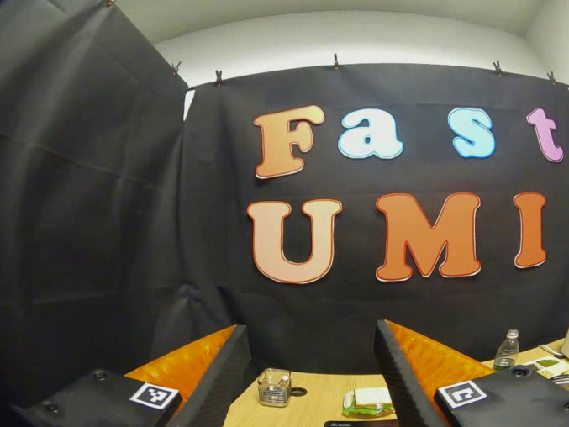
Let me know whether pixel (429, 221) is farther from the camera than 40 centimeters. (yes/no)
Yes
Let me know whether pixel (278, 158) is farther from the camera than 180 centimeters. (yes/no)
No
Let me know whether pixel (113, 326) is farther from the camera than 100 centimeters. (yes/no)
No
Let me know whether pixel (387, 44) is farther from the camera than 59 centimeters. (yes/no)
Yes
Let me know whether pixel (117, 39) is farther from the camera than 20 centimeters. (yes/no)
Yes
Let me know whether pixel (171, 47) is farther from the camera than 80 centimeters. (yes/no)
Yes
